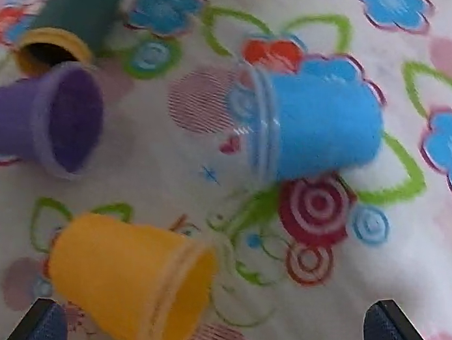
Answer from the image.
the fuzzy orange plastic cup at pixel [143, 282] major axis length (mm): 87
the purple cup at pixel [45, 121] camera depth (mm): 225
